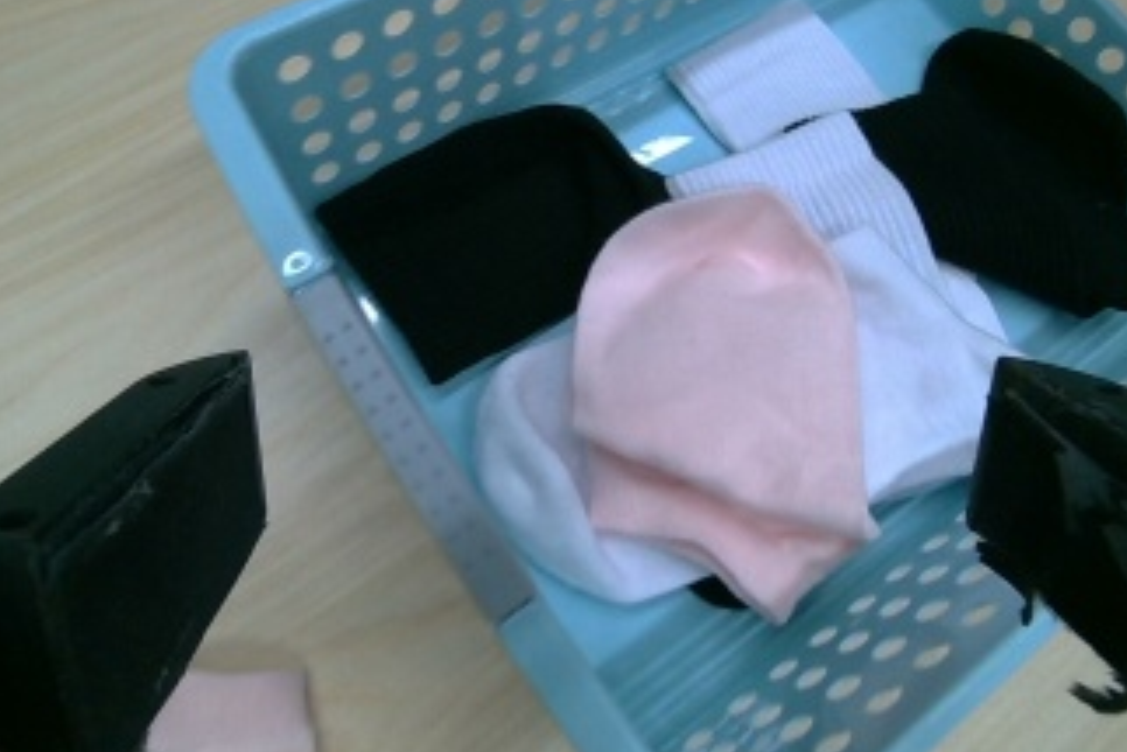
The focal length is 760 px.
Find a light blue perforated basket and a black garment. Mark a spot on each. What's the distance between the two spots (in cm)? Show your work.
Light blue perforated basket: pixel (533, 15), depth ≈ 23.1 cm
Black garment: pixel (470, 232), depth ≈ 24.7 cm
Offset in the image plane ≈ 6.7 cm
Depth offset = 24.7 − 23.1 = 1.6 cm
Distance = √(offset in the image plane² + depth offset²) = √(6.7² + 1.6²) = 6.9 cm
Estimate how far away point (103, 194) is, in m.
0.251
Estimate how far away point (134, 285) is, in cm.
24.3
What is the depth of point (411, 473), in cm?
15.1
